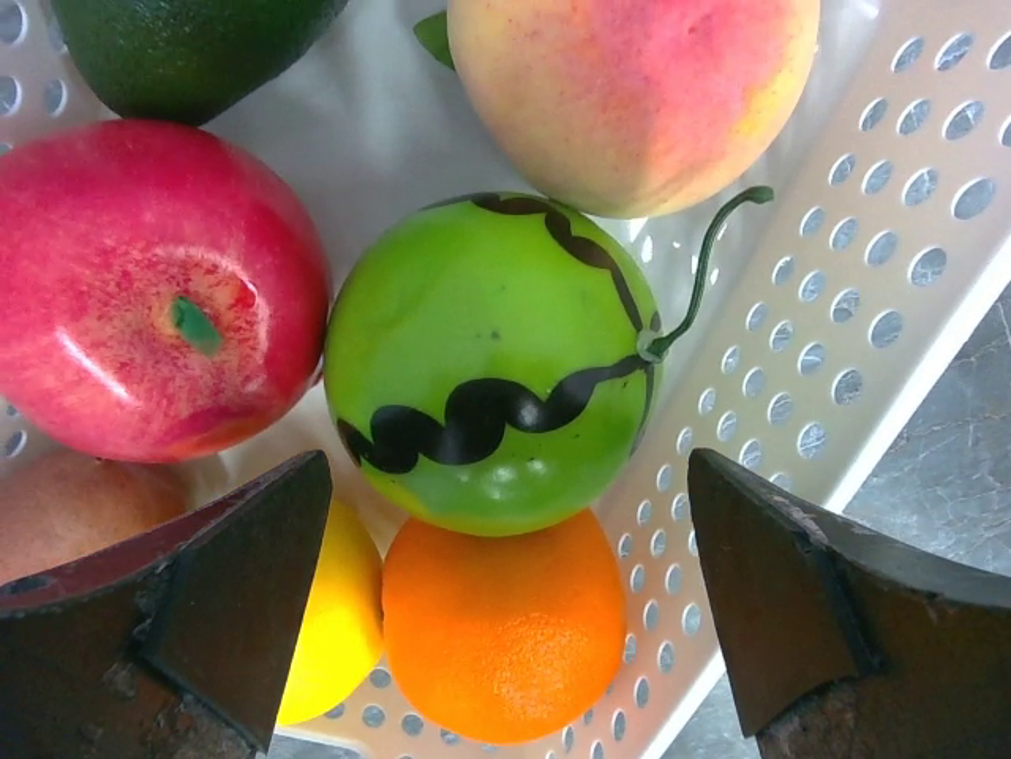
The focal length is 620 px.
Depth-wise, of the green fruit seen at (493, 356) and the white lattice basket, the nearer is the green fruit.
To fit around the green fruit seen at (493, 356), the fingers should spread 2.8 inches.
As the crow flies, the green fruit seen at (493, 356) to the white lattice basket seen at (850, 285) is 3.6 inches.
